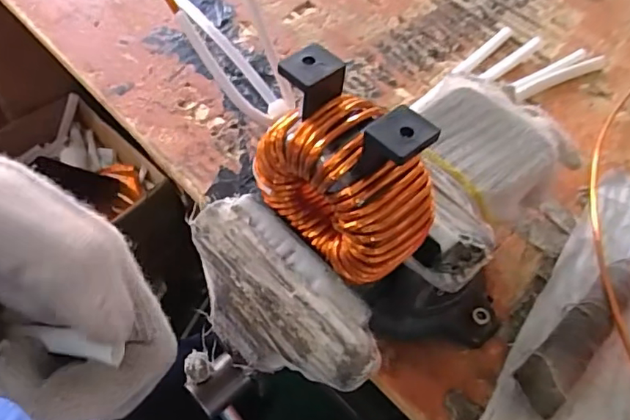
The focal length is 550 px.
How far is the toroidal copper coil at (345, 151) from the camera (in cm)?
22.5
